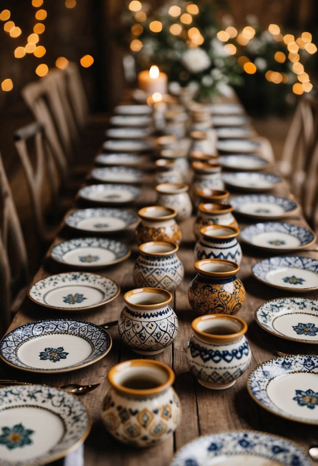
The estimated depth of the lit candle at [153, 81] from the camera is 10 feet.
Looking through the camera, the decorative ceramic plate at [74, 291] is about 6 feet away.
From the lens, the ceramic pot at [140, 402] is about 4 feet away.
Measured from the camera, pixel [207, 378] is 5 feet away.
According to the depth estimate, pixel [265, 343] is 5 feet from the camera.
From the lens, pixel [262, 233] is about 7 feet away.
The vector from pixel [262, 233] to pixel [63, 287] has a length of 2 feet.
